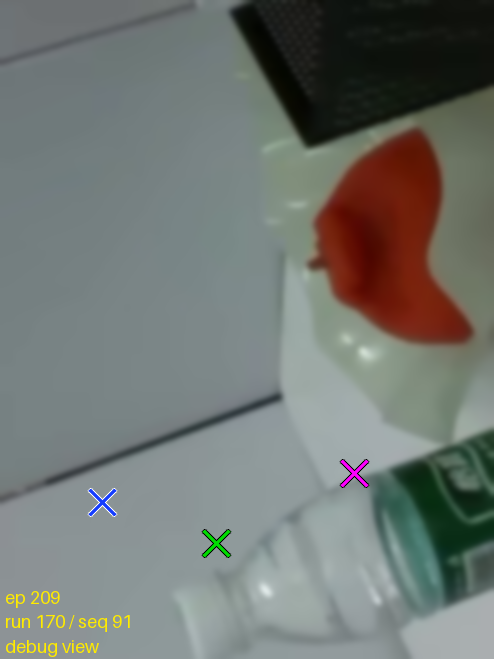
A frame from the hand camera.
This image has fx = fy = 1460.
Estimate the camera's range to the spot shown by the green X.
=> 102.1 cm.
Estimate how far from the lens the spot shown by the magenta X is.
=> 95.6 cm.
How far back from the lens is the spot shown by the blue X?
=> 103.0 cm.
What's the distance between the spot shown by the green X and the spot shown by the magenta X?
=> 12.5 cm.
